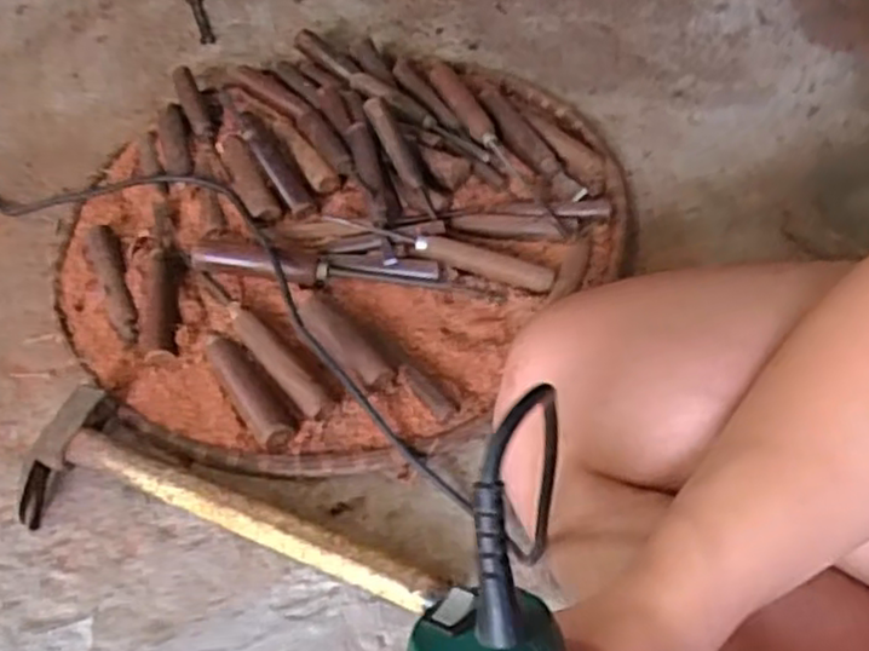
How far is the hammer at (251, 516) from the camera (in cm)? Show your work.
Opposite edges: (18, 494), (442, 588)
Actual size across the view ≈ 28.6 cm
Size in the image = √((442 - 18)² + (588 - 494)²) = 434 px
Focal length ≈ 840 px
Distance = focal length × actual size / size in the image = 840 × 28.6 / 434 = 55.4 cm
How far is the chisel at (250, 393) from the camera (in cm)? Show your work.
Opposite edges: (211, 334), (284, 447)
Actual size across the view ≈ 10.1 cm
Size in the image = √((284 - 211)² + (447 - 334)²) = 135 px
Distance = focal length × actual size / size in the image = 840 × 10.1 / 135 = 62.8 cm
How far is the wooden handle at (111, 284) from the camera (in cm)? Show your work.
Opposite edges: (97, 225), (126, 344)
Actual size across the view ≈ 10.3 cm
Size in the image = √((126 - 97)² + (344 - 225)²) = 122 px
Distance = focal length × actual size / size in the image = 840 × 10.3 / 122 = 70.9 cm
